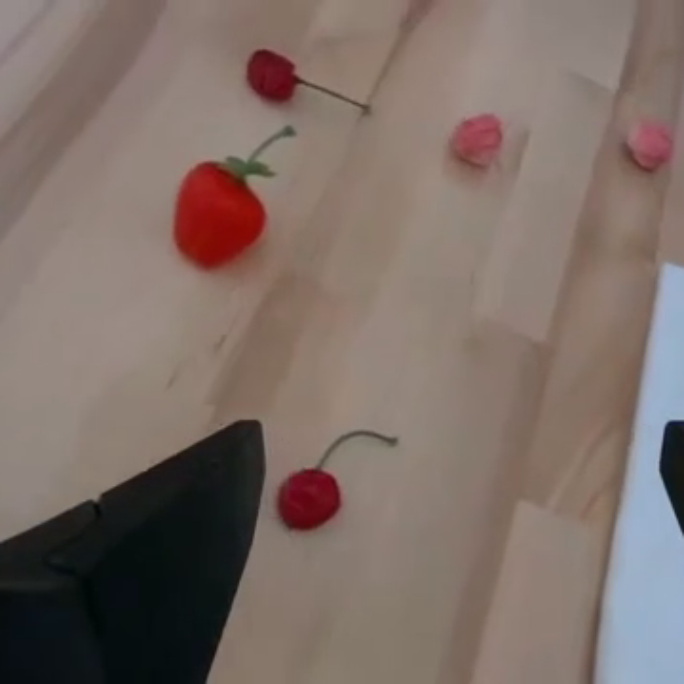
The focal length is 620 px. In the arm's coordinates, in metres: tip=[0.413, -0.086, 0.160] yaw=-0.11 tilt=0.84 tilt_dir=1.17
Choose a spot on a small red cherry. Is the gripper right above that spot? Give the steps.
Small red cherry: at (310, 493)
Spot straight below the gripper: (318, 558)
Offset right in the picture: about -0.007 m
Offset up in the picture: about 0.023 m
Picture right, in the arm's axes = (cos(yaw), sin(yaw)) = (cos(-0.11), sin(-0.11)) = (0.994, -0.110)
Picture up, in the arm's axes = (-sin(yaw), cos(yaw)) = (0.110, 0.994)
Move = offset right * picture right + offset up * picture up = -0.007 * (0.994, -0.110) + 0.023 * (0.110, 0.994) = (-0.004, 0.024) m
New position = tip + move = (0.413, -0.086) + (-0.004, 0.024) = (0.409, -0.062) m
Length of the move = sqrt((-0.004)^2 + 0.024^2) = 0.024 m
Lined up (within 0.02 m)? 0.024 >= 0.02, so no
